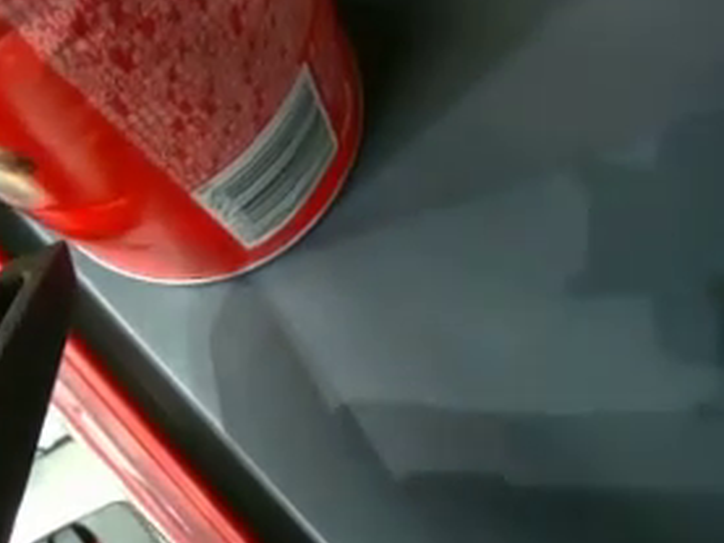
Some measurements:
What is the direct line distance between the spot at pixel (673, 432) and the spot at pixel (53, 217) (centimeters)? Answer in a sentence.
The distance separating the spot at pixel (673, 432) and the spot at pixel (53, 217) is roughly 10.6 centimeters.

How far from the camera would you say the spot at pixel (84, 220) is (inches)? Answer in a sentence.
The distance between the lens and the spot at pixel (84, 220) is 4.7 inches.

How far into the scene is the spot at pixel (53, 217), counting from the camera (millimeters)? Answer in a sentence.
Along the camera's viewing axis, the spot at pixel (53, 217) is 119 millimeters out.

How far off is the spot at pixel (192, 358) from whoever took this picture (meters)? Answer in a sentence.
The spot at pixel (192, 358) lies at roughly 0.160 meters from the camera.

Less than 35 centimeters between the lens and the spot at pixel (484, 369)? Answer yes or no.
yes

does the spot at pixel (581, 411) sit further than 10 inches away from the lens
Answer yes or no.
no

